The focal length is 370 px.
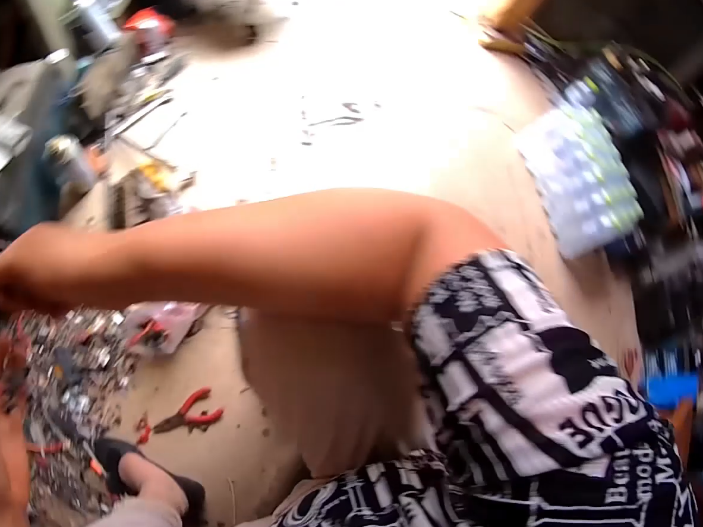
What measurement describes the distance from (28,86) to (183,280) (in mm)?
570

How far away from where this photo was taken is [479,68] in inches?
43.17

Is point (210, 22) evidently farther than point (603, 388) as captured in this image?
Yes

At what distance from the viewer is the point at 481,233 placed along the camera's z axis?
0.24 meters

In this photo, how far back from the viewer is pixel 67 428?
1.644ft

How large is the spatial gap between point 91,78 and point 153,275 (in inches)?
27.86

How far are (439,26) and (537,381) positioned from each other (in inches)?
52.97

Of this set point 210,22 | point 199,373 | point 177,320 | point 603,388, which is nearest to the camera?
point 603,388

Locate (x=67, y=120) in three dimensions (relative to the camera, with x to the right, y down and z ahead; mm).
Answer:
(-589, -304, 555)

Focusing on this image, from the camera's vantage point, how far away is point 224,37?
820 millimetres

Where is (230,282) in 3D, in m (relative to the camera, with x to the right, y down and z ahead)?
(-0.070, 0.012, 0.204)

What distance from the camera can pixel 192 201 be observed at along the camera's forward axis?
0.70m

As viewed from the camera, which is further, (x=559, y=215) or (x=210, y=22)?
(x=559, y=215)

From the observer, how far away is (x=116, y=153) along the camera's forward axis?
0.66m

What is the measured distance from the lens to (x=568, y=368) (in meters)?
0.14

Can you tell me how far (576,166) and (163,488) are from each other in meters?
1.18

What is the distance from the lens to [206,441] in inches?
23.69

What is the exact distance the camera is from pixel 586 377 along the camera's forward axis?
13.1 cm

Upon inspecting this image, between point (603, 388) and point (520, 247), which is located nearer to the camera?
point (603, 388)

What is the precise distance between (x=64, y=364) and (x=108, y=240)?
1.895ft

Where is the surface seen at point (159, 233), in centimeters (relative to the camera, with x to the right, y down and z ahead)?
(-11.1, -1.8, 19.2)

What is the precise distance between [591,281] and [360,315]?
114.4cm

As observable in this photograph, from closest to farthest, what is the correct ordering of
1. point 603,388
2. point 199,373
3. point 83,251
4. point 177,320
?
1. point 603,388
2. point 83,251
3. point 177,320
4. point 199,373
